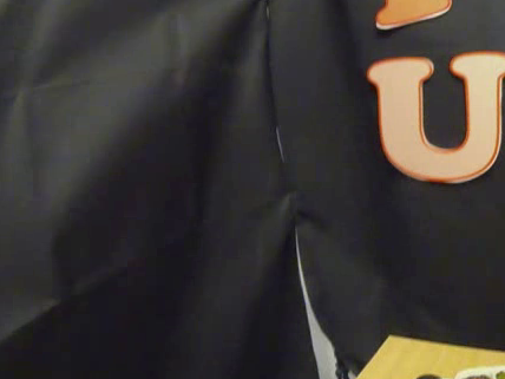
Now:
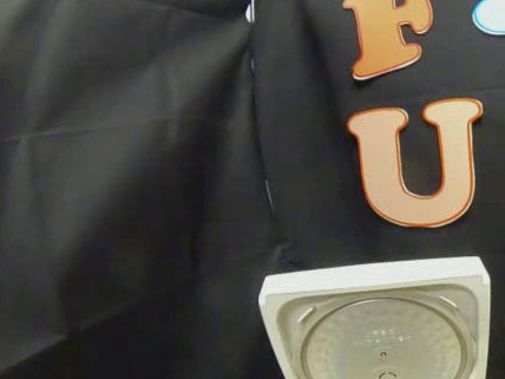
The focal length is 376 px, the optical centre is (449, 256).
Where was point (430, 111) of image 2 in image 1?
[457, 63]
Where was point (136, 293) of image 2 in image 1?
[135, 248]
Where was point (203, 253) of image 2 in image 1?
[207, 204]
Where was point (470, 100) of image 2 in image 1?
[502, 55]
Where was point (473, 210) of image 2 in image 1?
[497, 168]
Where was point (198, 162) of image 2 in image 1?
[206, 109]
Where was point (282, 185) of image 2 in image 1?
[293, 135]
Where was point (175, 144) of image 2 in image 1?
[182, 91]
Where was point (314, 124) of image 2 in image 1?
[331, 72]
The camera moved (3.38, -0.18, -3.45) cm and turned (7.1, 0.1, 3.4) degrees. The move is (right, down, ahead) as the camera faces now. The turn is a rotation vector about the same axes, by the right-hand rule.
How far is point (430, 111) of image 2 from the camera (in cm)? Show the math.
Match in image 1: (457, 63)
Lens distortion: too large to triangulate
Depth ≈ 76.6 cm
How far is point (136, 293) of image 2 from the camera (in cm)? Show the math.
Match in image 1: (135, 248)
Lens distortion: too large to triangulate
Depth ≈ 54.9 cm
